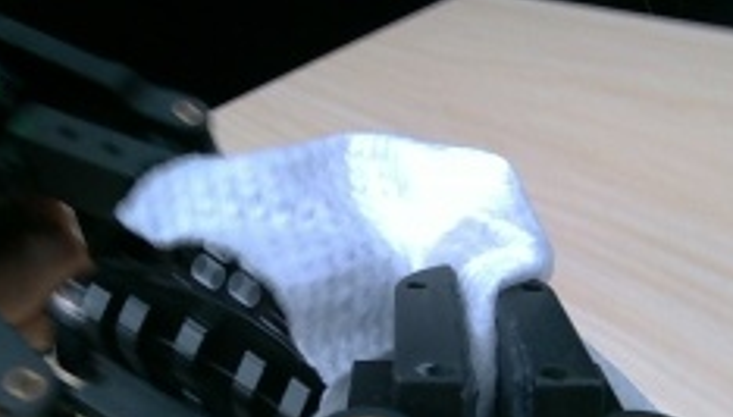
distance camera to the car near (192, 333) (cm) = 12.5
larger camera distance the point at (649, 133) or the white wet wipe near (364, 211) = point at (649, 133)
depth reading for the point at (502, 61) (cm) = 50.0
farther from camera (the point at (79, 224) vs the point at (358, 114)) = point at (358, 114)
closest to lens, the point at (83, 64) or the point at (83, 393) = point at (83, 393)
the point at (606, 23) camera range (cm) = 51.7
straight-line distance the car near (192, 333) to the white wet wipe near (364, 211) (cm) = 4.0
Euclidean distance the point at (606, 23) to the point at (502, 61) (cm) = 8.9
